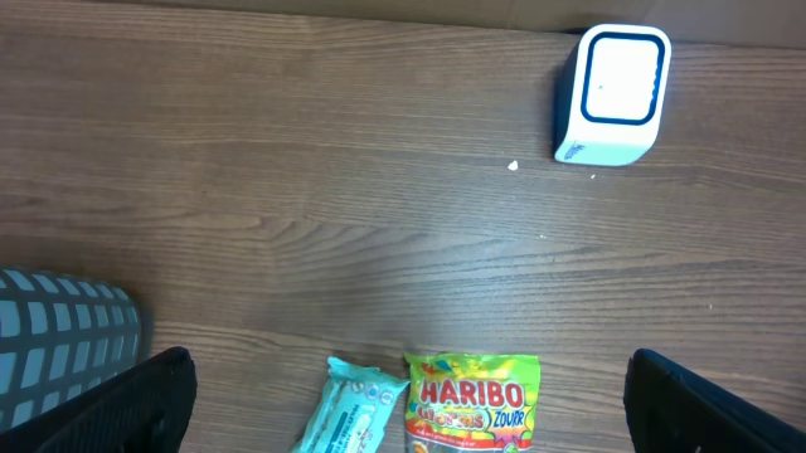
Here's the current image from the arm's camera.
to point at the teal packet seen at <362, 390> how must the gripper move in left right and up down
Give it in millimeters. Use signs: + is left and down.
(+41, +244)
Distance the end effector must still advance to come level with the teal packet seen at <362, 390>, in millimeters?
214
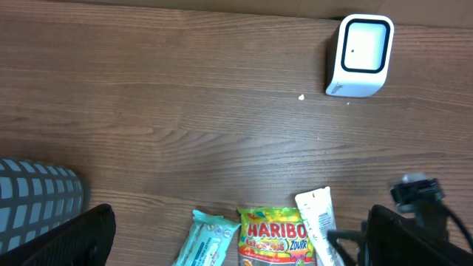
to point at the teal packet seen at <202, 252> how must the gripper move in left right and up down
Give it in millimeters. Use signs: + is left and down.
(+56, +272)
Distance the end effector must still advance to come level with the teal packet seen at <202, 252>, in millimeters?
193
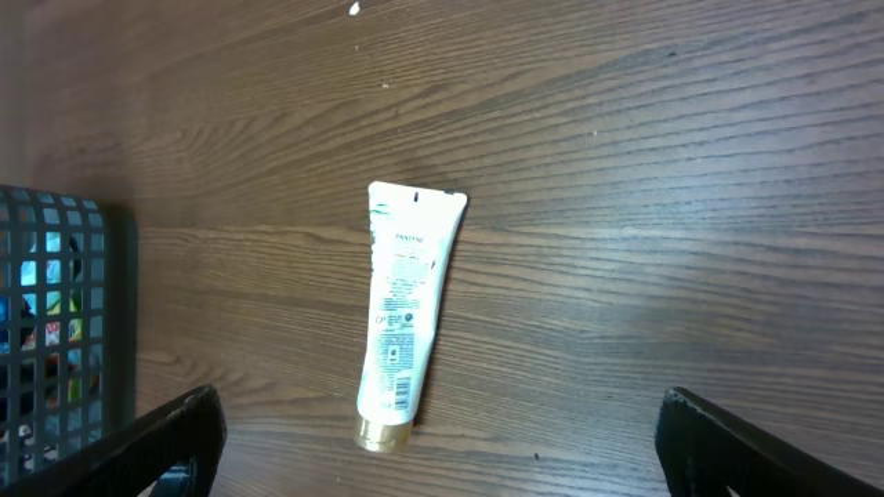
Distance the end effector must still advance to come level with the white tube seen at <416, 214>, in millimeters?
260
